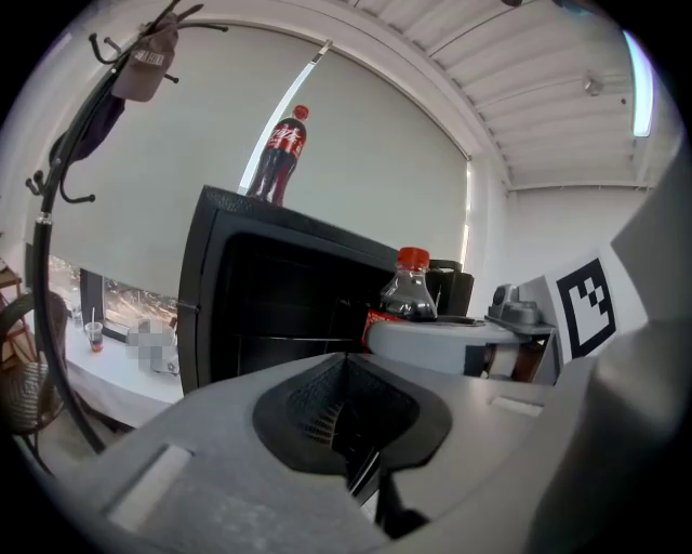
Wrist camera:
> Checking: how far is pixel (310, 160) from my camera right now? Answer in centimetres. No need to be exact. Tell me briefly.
The camera is separated from pixel (310, 160) by 68 centimetres.
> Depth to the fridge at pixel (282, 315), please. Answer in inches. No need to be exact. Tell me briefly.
Along the camera's viewing axis, the fridge at pixel (282, 315) is 18 inches out.
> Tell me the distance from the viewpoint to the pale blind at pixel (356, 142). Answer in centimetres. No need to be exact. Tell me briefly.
Measured from the camera, the pale blind at pixel (356, 142) is 77 centimetres away.
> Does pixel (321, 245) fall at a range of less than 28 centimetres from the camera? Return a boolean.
true
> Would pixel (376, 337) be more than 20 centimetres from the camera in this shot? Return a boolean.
false
